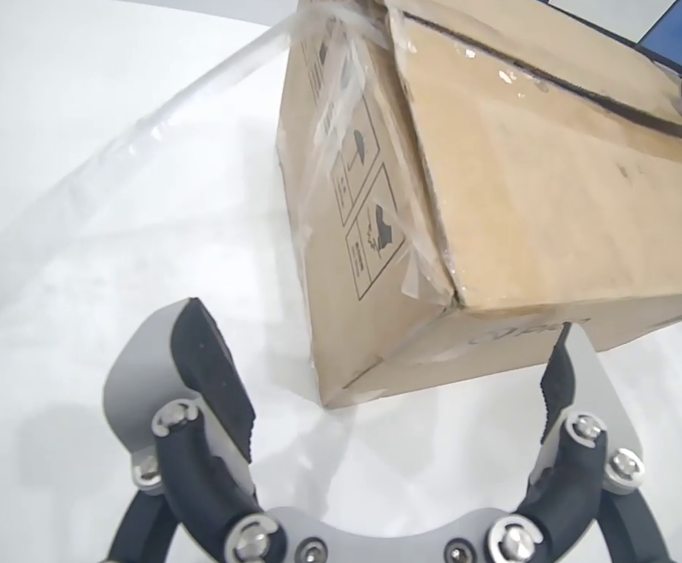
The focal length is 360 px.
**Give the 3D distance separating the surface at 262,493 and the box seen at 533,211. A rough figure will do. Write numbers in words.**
twenty centimetres

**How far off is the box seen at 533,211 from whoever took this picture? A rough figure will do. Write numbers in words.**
thirteen centimetres

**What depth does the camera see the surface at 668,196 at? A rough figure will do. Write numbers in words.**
seventeen centimetres

